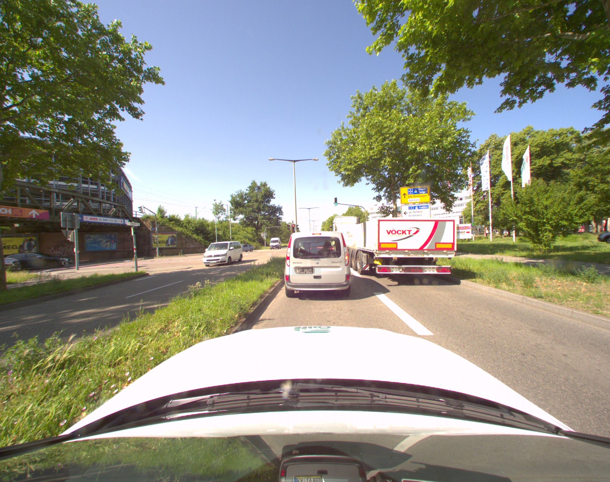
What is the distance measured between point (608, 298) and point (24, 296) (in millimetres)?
16031

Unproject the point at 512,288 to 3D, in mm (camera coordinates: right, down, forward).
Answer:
(5284, 1266, 5945)

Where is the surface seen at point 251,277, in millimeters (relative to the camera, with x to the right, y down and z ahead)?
(-1977, 1274, 7879)

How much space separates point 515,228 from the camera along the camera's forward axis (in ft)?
52.5

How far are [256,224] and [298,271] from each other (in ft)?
242

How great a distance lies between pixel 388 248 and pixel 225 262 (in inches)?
547

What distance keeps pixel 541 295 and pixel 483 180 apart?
31.8m

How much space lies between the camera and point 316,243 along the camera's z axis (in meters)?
8.38

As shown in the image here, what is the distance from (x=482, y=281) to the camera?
710cm

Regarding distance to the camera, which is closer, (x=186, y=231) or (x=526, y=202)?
(x=526, y=202)

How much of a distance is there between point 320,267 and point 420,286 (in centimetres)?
363

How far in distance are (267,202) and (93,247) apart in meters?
46.7

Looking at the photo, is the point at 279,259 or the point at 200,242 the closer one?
the point at 279,259

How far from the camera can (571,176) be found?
1768 cm

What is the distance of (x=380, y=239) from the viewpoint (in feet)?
24.7

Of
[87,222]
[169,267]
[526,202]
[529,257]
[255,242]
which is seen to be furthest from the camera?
[255,242]

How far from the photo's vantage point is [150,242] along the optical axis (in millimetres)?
38308

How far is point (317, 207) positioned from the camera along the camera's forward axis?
2387 inches

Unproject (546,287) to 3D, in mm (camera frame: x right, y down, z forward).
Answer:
(6071, 1215, 5841)

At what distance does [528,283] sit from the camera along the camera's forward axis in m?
6.10

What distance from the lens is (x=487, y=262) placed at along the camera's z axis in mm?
10398

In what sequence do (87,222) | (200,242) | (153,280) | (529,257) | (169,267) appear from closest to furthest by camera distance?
(153,280) < (529,257) < (169,267) < (87,222) < (200,242)
